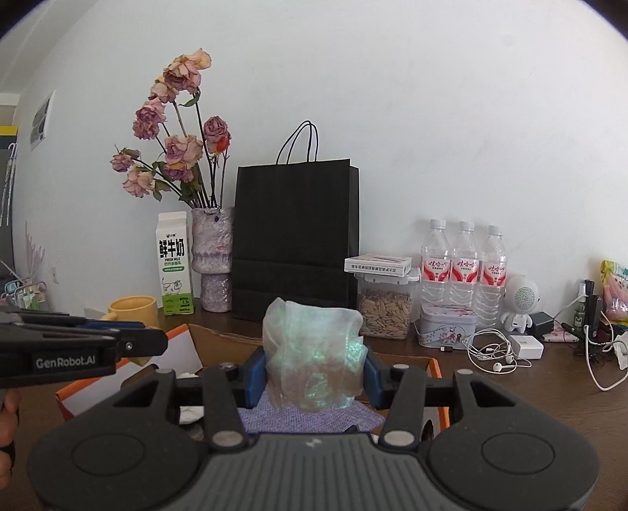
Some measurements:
The plastic bag at (314, 348): how wide, in cm? -> 4.3 centimeters.
